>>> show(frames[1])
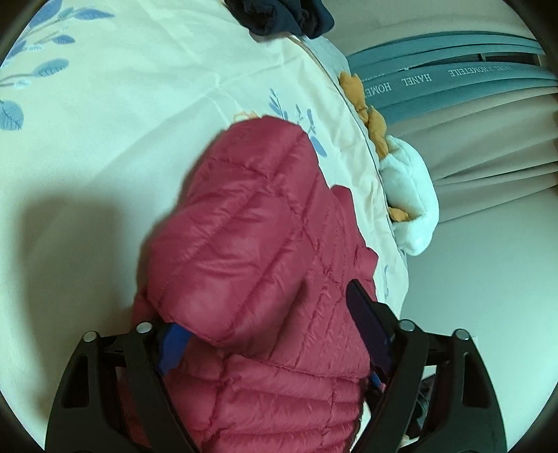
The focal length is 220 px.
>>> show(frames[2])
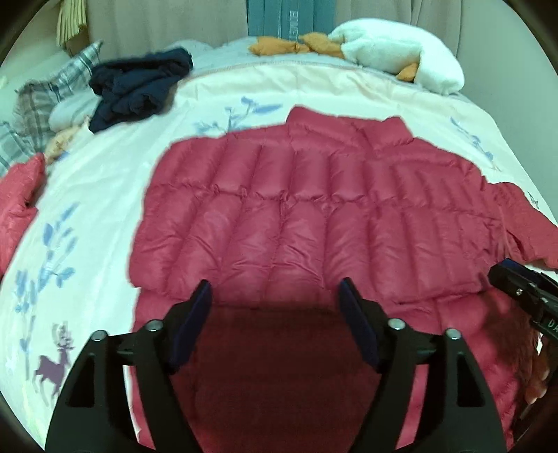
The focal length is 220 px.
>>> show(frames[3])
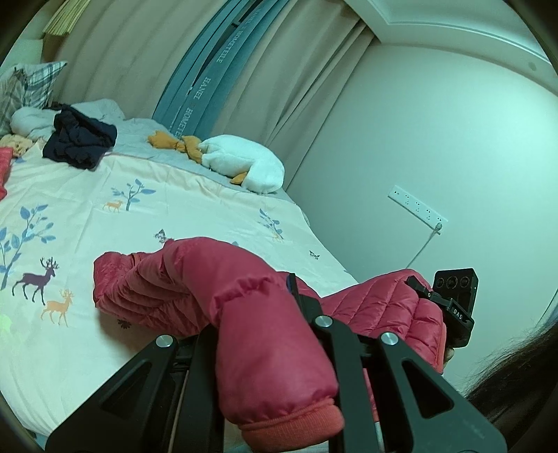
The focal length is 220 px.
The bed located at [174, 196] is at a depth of 27.8 inches.
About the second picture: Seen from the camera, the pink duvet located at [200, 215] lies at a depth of 5.9 inches.
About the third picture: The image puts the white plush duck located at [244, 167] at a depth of 39.3 inches.
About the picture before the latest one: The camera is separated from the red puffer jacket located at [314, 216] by 6.0 inches.
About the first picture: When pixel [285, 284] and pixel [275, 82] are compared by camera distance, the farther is pixel [275, 82].
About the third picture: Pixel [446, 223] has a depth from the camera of 33.9 inches.
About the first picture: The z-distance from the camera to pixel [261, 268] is 4.4 inches.
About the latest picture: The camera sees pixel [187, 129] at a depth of 51.5 inches.
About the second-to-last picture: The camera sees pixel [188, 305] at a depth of 3.5 inches.
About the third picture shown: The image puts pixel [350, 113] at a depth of 58.8 inches.
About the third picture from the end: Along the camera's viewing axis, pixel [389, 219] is 25.1 inches out.
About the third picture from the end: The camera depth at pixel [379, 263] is 23.1 inches.
